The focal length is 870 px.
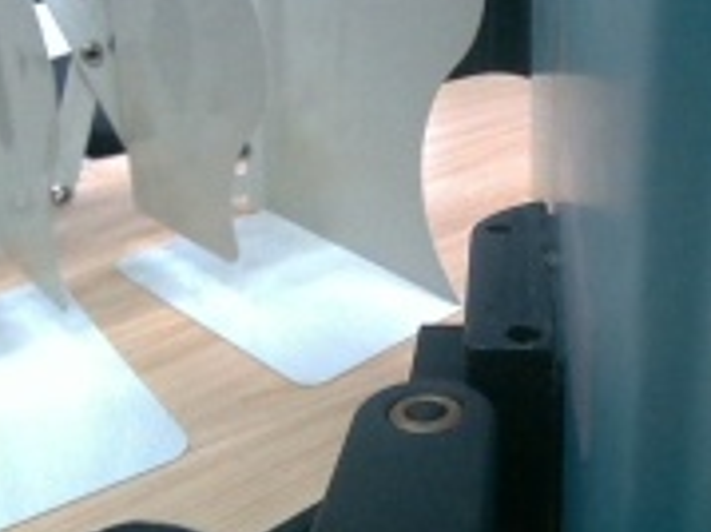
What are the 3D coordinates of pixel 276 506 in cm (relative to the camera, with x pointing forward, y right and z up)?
(27.0, -2.2, -7.3)

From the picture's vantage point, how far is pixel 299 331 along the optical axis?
0.36 metres

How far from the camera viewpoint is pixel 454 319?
361 mm

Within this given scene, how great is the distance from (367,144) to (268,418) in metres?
0.14

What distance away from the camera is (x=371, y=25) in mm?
361

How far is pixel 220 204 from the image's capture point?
0.36 m

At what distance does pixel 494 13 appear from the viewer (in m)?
1.60

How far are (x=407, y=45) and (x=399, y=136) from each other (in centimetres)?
4.0

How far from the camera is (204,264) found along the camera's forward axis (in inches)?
16.06

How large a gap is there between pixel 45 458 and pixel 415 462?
24.2 centimetres

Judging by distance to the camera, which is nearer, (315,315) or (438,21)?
(438,21)

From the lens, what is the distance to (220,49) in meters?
0.33

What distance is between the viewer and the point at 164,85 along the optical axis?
36.0cm

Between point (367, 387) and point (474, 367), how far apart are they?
23.2cm

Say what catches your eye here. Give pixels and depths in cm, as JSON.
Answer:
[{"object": "white dividers", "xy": [323, 33], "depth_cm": 38.5}]

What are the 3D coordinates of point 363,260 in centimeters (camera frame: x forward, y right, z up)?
(41.0, 0.6, 0.3)
